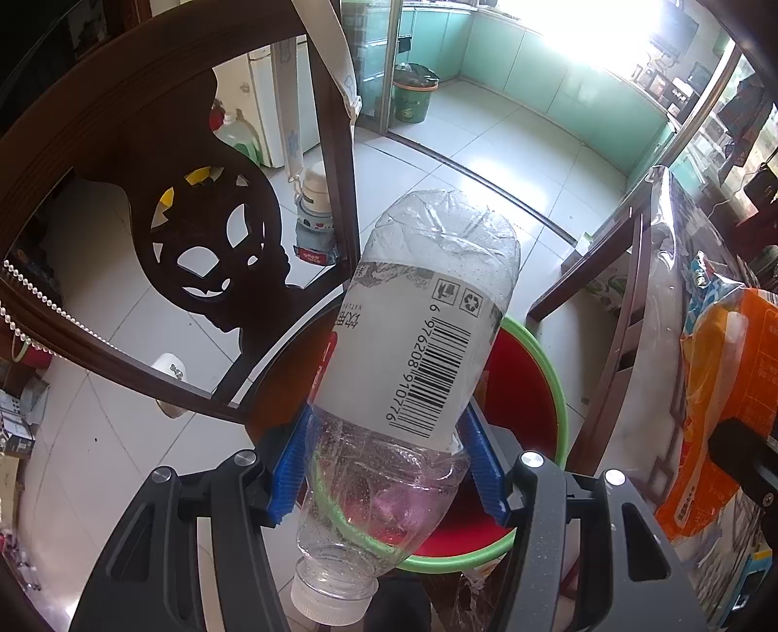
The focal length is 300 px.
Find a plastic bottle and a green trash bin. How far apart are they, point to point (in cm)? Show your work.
Plastic bottle: pixel (428, 297), depth ≈ 8.5 cm
Green trash bin: pixel (414, 82), depth ≈ 122.3 cm
Difference in the image plane ≈ 133.7 cm
Depth difference = 122.3 - 8.5 = 113.8 cm
Straight-line distance = √(difference in the image plane² + depth difference²) = √(133.7² + 113.8²) = 175.6 cm
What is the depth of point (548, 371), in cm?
25.8
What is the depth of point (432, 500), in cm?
8.3
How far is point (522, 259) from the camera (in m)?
1.136
